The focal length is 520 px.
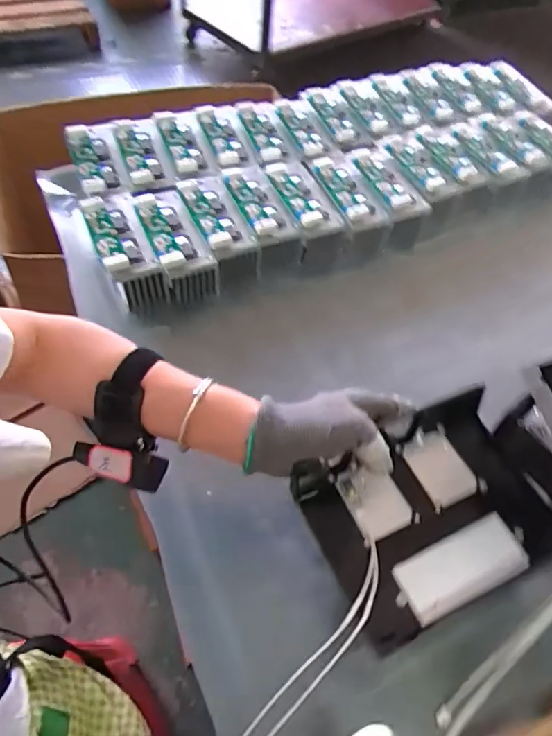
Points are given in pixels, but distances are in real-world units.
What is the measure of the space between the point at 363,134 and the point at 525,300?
0.319 meters

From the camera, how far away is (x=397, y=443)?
430mm

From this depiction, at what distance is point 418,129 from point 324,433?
54.3 centimetres

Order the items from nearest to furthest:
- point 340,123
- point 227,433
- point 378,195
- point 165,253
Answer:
point 227,433, point 165,253, point 378,195, point 340,123

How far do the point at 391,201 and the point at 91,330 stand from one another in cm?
38.9

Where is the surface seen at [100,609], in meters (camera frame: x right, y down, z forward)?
(-0.355, 0.490, 1.049)

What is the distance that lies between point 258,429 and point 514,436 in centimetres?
23.0

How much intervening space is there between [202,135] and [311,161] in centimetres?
15.6

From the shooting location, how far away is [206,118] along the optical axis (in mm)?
698

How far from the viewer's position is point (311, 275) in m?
0.622

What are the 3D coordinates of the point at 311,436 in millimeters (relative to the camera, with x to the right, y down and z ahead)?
(25, 47, 356)

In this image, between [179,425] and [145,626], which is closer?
[179,425]

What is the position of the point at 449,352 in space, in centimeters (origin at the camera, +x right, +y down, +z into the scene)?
(18.7, -1.7, 56.0)

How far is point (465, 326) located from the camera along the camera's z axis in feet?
1.882

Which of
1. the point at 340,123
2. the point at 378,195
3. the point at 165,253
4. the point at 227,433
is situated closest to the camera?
the point at 227,433

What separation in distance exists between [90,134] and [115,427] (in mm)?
456

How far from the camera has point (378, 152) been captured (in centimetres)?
69.6

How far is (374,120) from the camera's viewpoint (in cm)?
72.5

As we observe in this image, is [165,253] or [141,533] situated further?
[141,533]

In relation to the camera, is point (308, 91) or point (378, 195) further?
point (308, 91)

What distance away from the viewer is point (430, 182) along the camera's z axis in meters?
0.643

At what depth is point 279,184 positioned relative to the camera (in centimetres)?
62.2

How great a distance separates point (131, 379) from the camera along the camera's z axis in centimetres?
39.3
